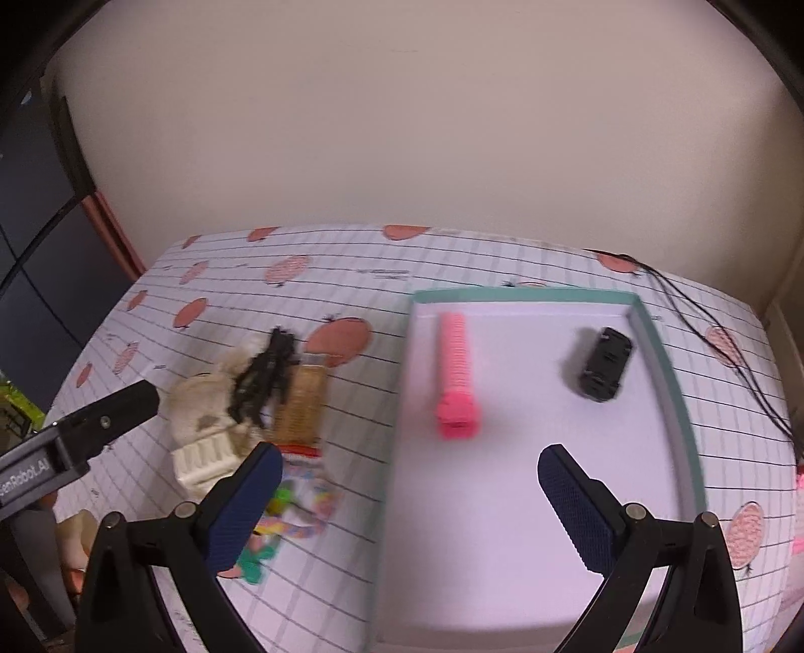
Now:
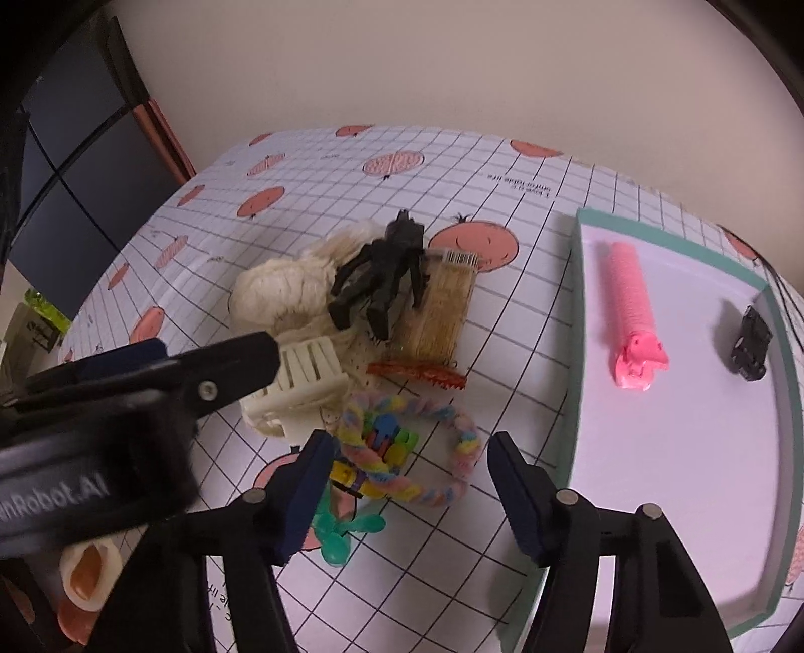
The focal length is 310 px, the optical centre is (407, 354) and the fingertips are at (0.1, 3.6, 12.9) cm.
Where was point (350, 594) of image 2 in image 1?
[269, 607]
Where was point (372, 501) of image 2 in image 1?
[272, 539]
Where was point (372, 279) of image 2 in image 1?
[252, 387]
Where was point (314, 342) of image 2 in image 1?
[217, 436]
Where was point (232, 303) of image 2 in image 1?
[172, 407]
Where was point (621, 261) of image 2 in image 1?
[446, 331]
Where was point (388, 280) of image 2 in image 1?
[263, 387]
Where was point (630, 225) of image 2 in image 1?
[468, 291]
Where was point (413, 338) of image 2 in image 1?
[283, 425]
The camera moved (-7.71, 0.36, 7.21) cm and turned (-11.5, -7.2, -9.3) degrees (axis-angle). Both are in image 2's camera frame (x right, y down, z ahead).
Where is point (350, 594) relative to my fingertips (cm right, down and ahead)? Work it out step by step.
Match in image 1: (269, 607)
Lens distortion: too large to triangulate
Depth by eye ≈ 12.9 cm
Right of the camera ≈ -3.1 cm
Down from the camera ≈ 13.0 cm
Offset = (right, down, depth) - fingertips = (-3.1, 13.0, 12.9) - (0.1, 3.6, 12.9) = (-3.2, 9.4, 0.0) cm
Between the fingers? no
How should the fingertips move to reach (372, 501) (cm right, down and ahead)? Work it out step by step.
Match in image 1: (272, 539)
Lens distortion: too large to triangulate
Depth by eye ≈ 15.4 cm
Right of the camera ≈ -1.9 cm
Down from the camera ≈ 8.0 cm
Offset = (right, down, depth) - fingertips = (-1.9, 8.0, 15.4) - (0.1, 3.6, 12.9) = (-2.0, 4.4, 2.5) cm
Between the fingers? no
